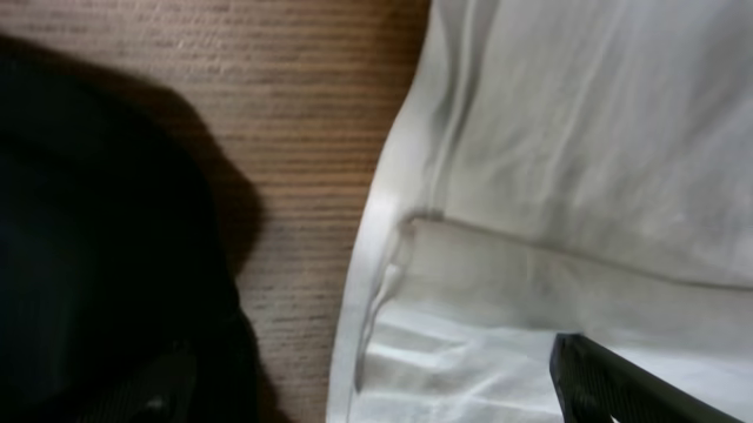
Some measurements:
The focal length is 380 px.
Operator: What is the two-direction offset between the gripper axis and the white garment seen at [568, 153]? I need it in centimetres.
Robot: It's 4.5 centimetres right and 4.6 centimetres up in the gripper's frame.
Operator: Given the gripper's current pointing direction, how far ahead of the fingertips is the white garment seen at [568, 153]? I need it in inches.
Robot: Approx. 0.6 inches.
